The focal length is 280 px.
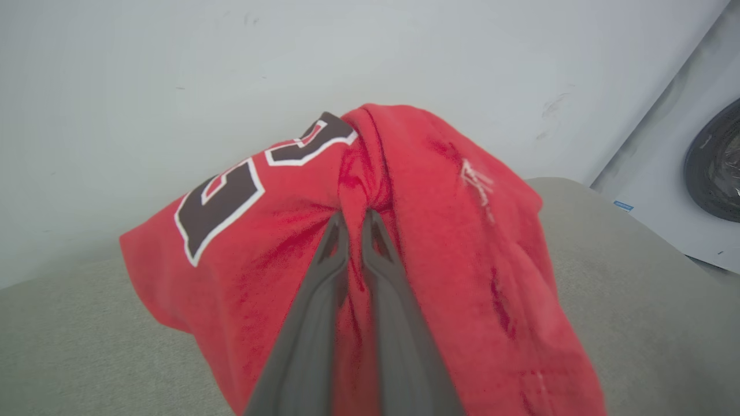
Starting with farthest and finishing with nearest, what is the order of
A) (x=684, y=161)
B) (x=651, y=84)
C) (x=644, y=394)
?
(x=684, y=161)
(x=651, y=84)
(x=644, y=394)

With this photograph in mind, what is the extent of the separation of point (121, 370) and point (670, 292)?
74.8 cm

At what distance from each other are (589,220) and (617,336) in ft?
0.923

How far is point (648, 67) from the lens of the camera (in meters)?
0.707

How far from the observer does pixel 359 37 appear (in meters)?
0.430

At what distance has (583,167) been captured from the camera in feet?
2.960

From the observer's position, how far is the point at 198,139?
1.450 ft

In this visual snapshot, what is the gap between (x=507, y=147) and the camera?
2.315 ft

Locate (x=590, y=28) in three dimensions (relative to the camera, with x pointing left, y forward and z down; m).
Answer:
(-0.463, 0.566, -0.358)

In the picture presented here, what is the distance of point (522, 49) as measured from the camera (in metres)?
0.542

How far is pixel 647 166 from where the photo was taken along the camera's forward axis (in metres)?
1.030

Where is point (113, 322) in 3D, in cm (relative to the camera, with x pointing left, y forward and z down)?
(27.1, 28.8, 13.1)

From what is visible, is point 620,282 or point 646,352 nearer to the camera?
point 646,352

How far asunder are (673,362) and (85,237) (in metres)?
0.914

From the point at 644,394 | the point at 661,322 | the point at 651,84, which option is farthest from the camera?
the point at 651,84

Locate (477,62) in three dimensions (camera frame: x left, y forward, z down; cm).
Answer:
(-20.5, 52.8, -25.8)

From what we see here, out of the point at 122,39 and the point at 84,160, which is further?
the point at 84,160

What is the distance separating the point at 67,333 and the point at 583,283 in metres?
0.646

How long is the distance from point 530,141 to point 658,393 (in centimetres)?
57.1

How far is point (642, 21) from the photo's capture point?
0.601m

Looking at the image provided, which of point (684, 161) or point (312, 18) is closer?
point (312, 18)

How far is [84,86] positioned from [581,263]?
76.6 cm

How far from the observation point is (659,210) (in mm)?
1067
